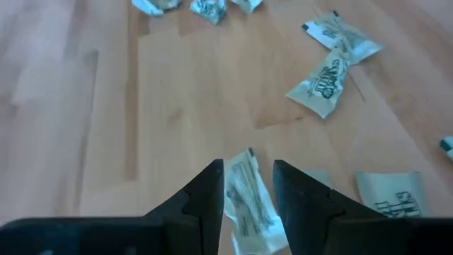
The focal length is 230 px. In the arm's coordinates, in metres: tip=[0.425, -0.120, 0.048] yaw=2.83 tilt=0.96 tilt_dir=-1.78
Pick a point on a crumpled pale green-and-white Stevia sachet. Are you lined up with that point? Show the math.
Crumpled pale green-and-white Stevia sachet: pixel (249, 206)
Where the gripper would land if it went straight down: (253, 192)
Offset right in the picture ≈ -0.003 m
Offset up in the picture ≈ -0.007 m
Picture right, in the arm's axes = (cos(yaw), sin(yaw)) = (cos(2.83), sin(2.83)) = (-0.952, 0.307)
Picture up, in the arm's axes = (-sin(yaw), cos(yaw)) = (-0.307, -0.952)
Move = offset right · picture right + offset up · picture up = -0.003 · (-0.952, 0.307) + (-0.007) · (-0.307, -0.952) = (0.005, 0.006) m
New position = tip + move = (0.425, -0.120) + (0.005, 0.006) = (0.430, -0.114) m
Length of the move = √(0.005² + 0.006²) = 0.008 m
Lined up (within 0.02 m)? 0.008 < 0.02, so yes
